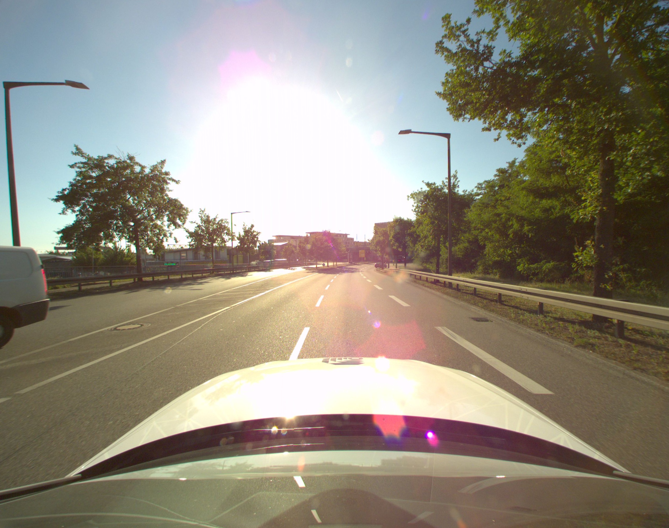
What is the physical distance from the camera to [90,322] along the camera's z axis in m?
6.83

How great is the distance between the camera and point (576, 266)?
13371mm

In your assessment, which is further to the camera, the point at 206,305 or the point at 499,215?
the point at 499,215

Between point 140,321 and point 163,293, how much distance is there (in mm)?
7426

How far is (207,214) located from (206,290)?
18417 mm

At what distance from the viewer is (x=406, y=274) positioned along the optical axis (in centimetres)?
2863

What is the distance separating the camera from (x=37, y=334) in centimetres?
529

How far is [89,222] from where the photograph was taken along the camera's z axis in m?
16.1

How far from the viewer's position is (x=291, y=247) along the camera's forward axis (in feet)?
220

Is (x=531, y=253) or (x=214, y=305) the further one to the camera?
(x=531, y=253)

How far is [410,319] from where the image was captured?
6.70 metres

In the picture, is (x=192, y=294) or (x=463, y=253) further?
(x=463, y=253)

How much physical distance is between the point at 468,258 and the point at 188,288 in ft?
81.8

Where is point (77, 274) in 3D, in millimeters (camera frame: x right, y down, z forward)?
(-6487, 298, 6208)

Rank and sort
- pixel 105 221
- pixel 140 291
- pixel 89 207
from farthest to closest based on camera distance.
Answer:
pixel 89 207 → pixel 105 221 → pixel 140 291

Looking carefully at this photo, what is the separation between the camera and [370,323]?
20.5 ft

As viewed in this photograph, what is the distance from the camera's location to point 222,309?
867cm

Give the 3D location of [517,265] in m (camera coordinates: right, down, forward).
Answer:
(12.17, 0.19, 17.12)

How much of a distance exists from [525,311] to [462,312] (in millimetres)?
1592

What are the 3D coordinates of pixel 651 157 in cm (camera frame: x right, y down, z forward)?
(501, -166, 401)

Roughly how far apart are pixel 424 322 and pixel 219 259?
59.4 meters

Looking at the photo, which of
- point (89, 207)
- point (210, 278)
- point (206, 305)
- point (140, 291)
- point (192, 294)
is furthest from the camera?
point (210, 278)

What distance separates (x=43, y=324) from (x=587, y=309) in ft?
35.7
